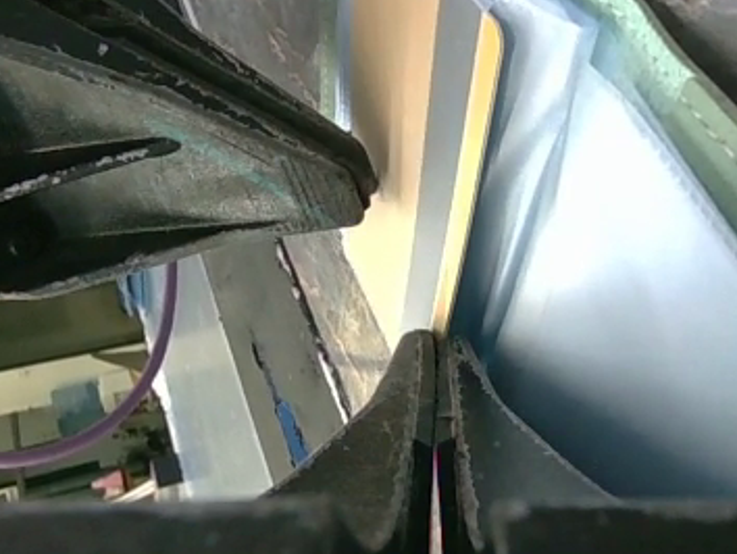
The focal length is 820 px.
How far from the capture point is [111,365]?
20.041 ft

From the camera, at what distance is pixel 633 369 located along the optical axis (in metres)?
0.103

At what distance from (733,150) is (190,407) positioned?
1.847ft

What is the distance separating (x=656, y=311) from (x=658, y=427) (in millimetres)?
15

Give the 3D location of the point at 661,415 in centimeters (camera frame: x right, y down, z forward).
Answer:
(3.6, 1.7, 9.9)

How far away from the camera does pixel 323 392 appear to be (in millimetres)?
266

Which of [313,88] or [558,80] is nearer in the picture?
[558,80]

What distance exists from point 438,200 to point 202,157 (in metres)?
0.046

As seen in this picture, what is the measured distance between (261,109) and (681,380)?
9.4 centimetres

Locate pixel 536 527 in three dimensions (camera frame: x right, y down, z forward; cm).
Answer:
(0.7, 1.0, 3.4)

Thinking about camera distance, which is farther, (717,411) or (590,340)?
(590,340)

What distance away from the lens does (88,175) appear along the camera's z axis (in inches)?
6.51

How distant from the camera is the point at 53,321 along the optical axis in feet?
19.311

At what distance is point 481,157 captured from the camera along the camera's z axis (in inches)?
4.77

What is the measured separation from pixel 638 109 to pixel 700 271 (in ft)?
0.067

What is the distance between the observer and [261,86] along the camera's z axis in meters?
0.155

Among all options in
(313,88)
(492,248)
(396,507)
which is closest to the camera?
(396,507)

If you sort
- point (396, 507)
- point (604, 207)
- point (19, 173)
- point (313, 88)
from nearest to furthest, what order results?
point (396, 507) → point (604, 207) → point (19, 173) → point (313, 88)

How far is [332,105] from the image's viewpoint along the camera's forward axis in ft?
0.652

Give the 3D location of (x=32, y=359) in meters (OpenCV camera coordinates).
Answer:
(-2.221, 0.543, 5.656)

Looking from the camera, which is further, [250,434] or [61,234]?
[250,434]

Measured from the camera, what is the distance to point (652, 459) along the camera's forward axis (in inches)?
4.01
